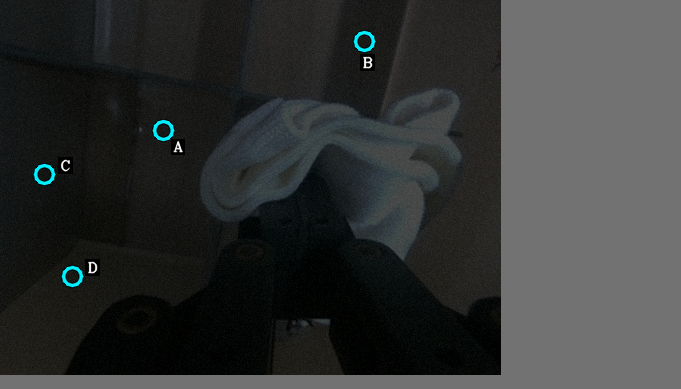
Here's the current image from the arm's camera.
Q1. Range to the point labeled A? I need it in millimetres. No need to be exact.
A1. 135

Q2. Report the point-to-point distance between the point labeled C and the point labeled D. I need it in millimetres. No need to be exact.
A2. 39

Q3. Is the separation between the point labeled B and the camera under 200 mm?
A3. yes

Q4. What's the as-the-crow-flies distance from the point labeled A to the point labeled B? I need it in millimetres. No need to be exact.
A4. 84

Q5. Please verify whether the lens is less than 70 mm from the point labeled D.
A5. no

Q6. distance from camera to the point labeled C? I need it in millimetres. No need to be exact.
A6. 113

